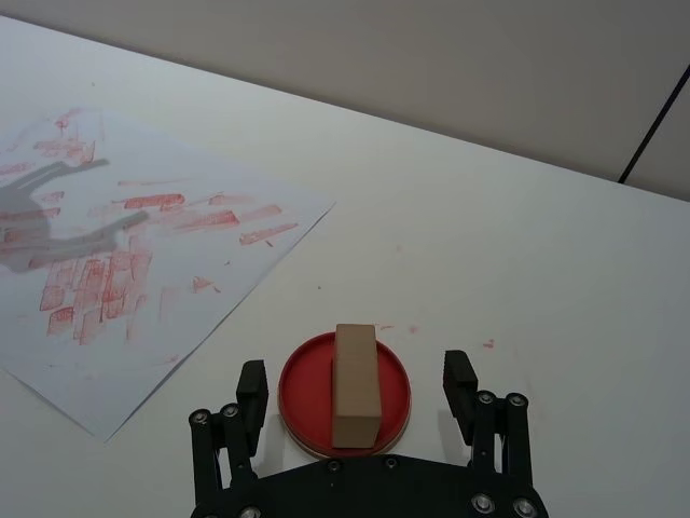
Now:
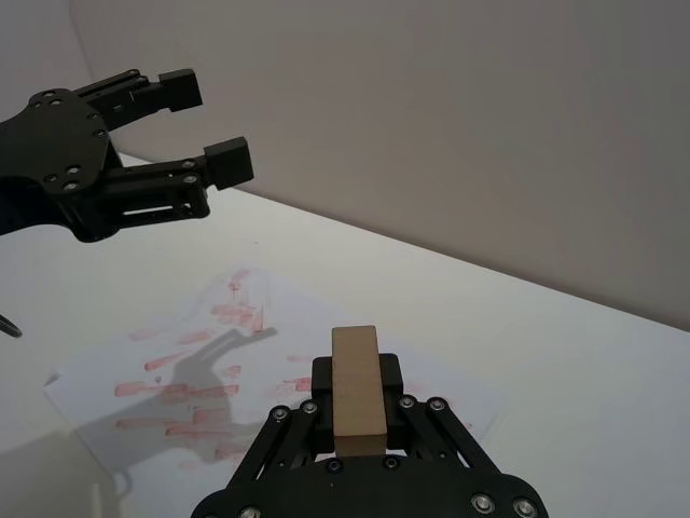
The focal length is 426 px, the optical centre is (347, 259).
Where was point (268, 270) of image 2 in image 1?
[105, 109]
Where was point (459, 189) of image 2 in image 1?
[305, 17]
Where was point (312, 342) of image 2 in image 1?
[145, 170]
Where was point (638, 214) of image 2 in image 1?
[465, 33]
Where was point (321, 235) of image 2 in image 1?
[169, 78]
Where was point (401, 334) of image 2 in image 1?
[242, 159]
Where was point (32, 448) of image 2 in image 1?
out of view
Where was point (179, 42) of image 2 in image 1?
out of view
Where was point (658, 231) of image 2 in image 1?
[481, 50]
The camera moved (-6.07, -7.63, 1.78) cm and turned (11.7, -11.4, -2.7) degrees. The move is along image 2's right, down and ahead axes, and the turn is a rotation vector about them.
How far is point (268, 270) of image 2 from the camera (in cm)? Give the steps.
Match in image 1: (105, 109)
Lens distortion: small
Without the rotation = (105, 109) rotated by (-11.7, 11.4, 2.7) degrees = (220, 202)
Parallax in y = 202 - 270 = -68 px
Pixels from centre = 202 - 259 = -57 px
Depth = (focal length * move down - pixels from centre * move ahead) / parallax = (426 * (-7.63) - (-57) * 1.78) / (-68) = (-3250.38 - (-101.46)) / (-68) = -3148.92 / (-68) = 46.3 cm
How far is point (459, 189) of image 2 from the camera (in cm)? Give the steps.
Match in image 1: (305, 17)
Lens distortion: small
Without the rotation = (305, 17) rotated by (-11.7, 11.4, 2.7) degrees = (399, 121)
Parallax in y = 121 - 189 = -68 px
Pixels from centre = 121 - 259 = -138 px
Depth = (focal length * move down - pixels from centre * move ahead) / parallax = (426 * (-7.63) - (-138) * 1.78) / (-68) = (-3250.38 - (-245.64)) / (-68) = -3004.74 / (-68) = 44.2 cm
